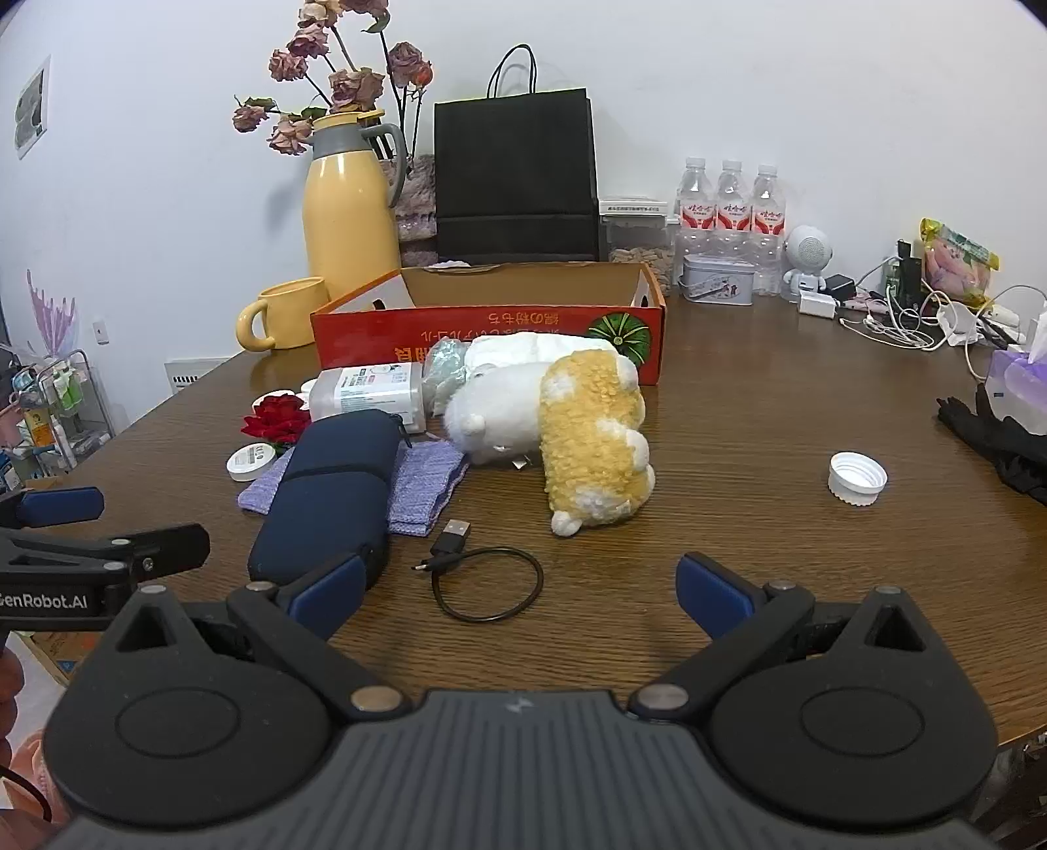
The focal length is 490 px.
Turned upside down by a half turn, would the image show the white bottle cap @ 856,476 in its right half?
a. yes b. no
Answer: b
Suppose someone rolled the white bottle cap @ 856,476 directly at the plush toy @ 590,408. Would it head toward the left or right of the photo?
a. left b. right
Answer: a
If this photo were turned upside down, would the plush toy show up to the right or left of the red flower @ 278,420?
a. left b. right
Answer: a
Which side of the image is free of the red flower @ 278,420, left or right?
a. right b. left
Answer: a
